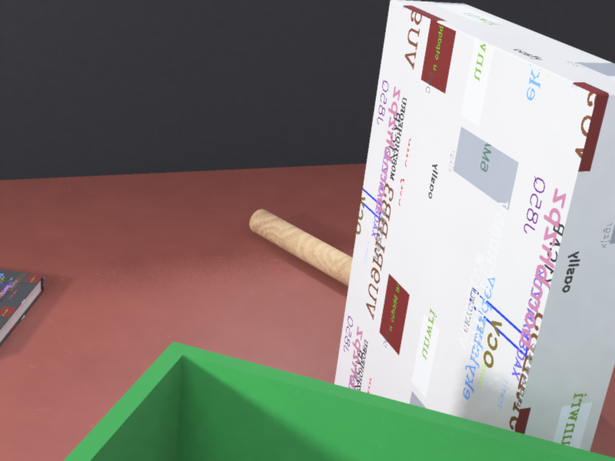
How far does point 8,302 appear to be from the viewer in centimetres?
71.5

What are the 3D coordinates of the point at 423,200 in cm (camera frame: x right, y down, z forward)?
(6.8, -1.8, 53.5)

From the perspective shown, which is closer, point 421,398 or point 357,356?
point 421,398

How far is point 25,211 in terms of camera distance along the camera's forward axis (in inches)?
35.96

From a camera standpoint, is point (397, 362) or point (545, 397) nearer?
point (545, 397)

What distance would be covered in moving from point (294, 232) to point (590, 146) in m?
0.500

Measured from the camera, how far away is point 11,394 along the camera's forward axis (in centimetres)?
63.1

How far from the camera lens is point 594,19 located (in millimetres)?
1225

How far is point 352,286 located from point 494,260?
0.584 ft

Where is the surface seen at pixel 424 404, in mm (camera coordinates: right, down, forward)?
(70, 104, 545)

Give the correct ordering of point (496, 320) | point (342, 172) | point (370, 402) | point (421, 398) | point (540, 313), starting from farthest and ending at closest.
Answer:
point (342, 172)
point (421, 398)
point (496, 320)
point (540, 313)
point (370, 402)

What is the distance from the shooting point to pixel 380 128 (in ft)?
1.906

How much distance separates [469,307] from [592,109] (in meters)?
0.141

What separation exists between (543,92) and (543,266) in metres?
0.081

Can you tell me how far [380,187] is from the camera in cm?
58.6

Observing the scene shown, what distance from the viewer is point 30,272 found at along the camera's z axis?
797mm

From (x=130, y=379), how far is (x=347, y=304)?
168mm

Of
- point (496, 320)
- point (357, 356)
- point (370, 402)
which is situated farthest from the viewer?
point (357, 356)

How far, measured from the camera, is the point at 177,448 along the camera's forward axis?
0.403 m

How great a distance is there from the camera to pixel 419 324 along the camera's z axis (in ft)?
1.792

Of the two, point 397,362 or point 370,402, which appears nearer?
point 370,402

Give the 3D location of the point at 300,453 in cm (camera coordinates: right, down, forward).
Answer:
(-0.3, 9.4, 38.5)

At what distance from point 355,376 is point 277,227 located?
11.17 inches
